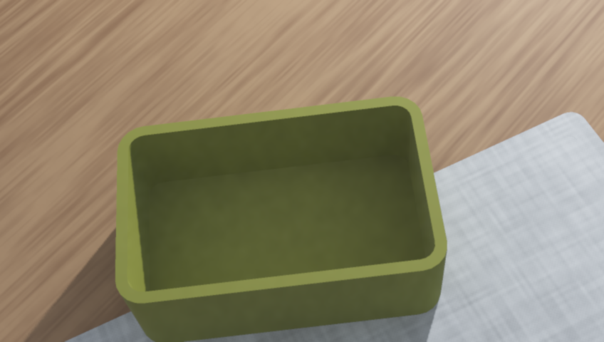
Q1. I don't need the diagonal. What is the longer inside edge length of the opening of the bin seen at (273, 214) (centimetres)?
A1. 18.5cm.

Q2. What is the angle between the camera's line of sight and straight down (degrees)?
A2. 31 deg.

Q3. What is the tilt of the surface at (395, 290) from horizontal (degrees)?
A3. 90 deg.

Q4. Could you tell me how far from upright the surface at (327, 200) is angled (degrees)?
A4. 90 deg.

